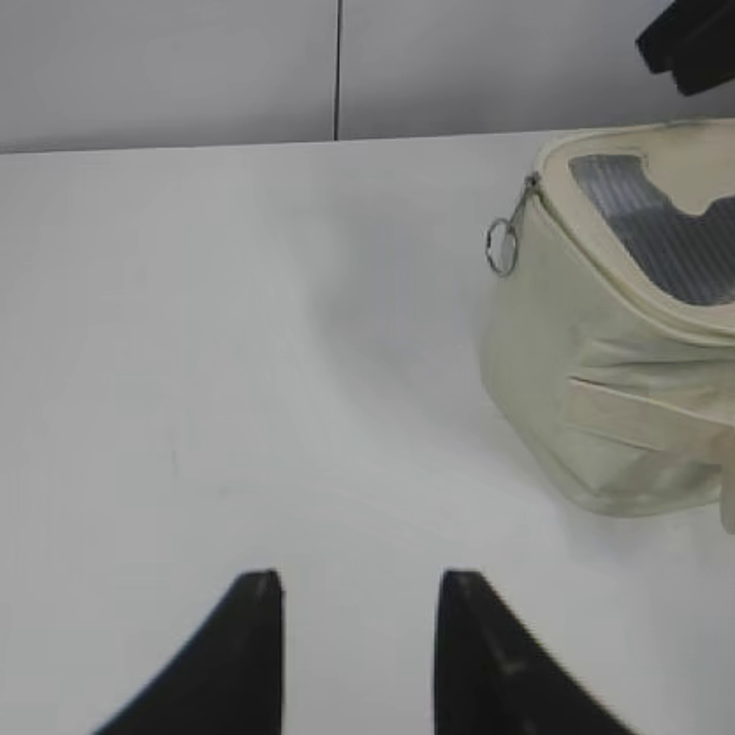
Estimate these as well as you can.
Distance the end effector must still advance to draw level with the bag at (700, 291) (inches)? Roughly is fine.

Around 10 in forward.

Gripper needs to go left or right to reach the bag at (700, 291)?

It's right for the bag at (700, 291).

